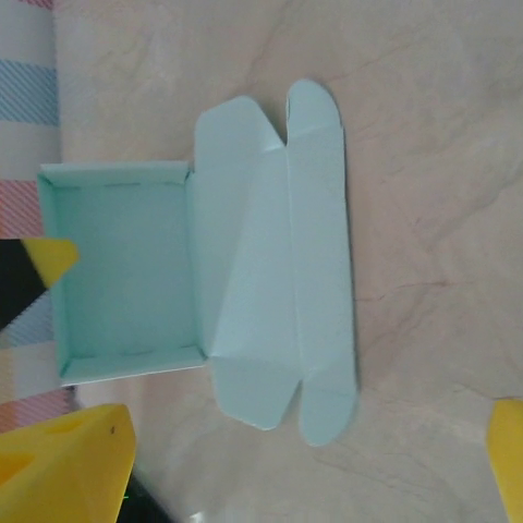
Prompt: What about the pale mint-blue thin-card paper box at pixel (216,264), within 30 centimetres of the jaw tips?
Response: yep

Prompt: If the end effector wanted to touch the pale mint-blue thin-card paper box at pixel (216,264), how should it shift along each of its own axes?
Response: left: 6.8 centimetres, then down: 7.2 centimetres, then forward: 22.2 centimetres

